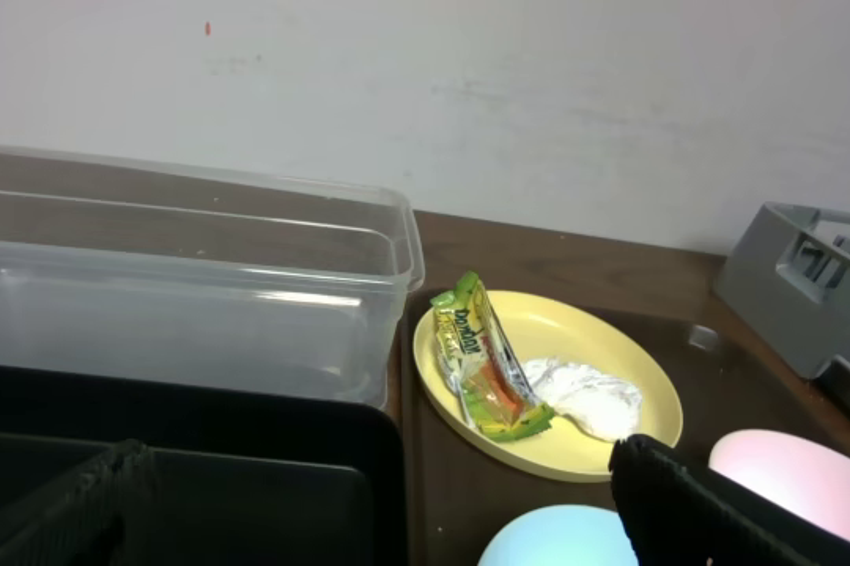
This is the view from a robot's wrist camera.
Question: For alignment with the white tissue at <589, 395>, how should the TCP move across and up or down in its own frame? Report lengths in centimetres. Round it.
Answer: right: 13 centimetres / down: 14 centimetres

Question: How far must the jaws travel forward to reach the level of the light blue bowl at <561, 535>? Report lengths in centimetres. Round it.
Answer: 9 centimetres

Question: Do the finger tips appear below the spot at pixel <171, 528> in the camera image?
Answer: no

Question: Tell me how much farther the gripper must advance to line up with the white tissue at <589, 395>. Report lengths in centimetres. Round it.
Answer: 19 centimetres

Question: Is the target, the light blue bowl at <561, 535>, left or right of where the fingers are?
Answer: right

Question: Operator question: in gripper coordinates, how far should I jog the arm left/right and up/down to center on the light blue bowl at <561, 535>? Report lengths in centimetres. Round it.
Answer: right: 8 centimetres / down: 13 centimetres

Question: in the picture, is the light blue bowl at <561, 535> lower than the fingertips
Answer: yes

